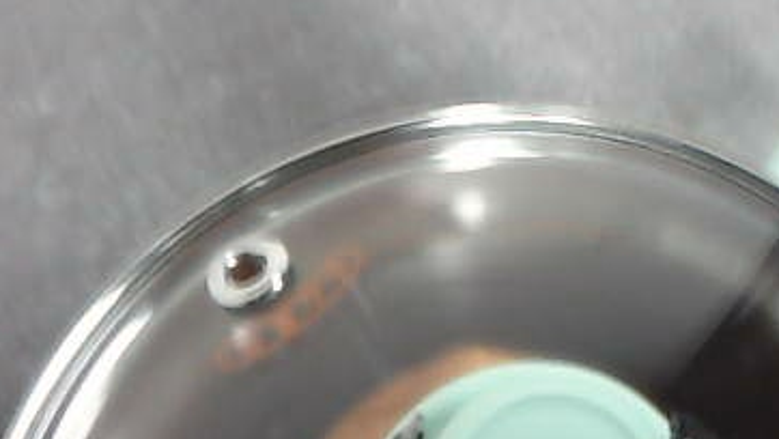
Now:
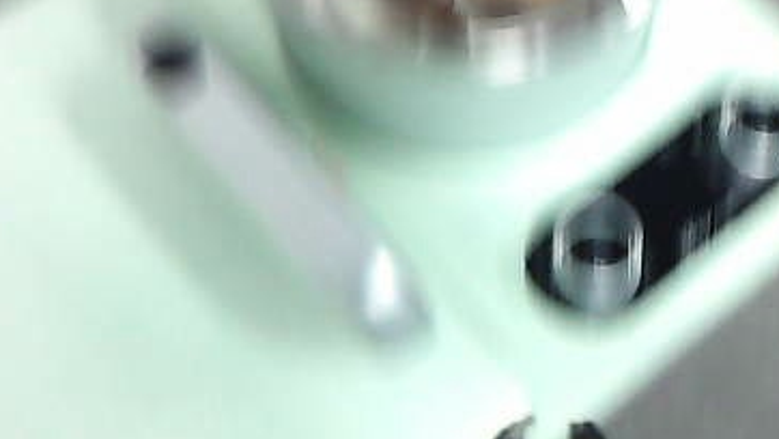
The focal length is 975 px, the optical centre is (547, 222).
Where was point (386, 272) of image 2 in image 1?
out of view
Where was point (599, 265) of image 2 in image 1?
out of view
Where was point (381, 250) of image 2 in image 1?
out of view
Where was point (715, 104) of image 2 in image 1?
out of view
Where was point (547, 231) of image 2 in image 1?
out of view
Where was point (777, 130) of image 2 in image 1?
out of view
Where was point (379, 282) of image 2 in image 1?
out of view
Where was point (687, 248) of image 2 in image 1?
out of view
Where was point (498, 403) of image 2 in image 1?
out of view
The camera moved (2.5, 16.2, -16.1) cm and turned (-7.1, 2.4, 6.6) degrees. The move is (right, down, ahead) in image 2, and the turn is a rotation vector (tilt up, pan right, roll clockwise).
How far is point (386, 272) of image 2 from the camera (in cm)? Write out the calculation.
In image 1: out of view, so can't triangulate
Estimated depth: about 28.9 cm
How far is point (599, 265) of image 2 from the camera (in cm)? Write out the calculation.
In image 1: out of view, so can't triangulate
Estimated depth: about 34.8 cm
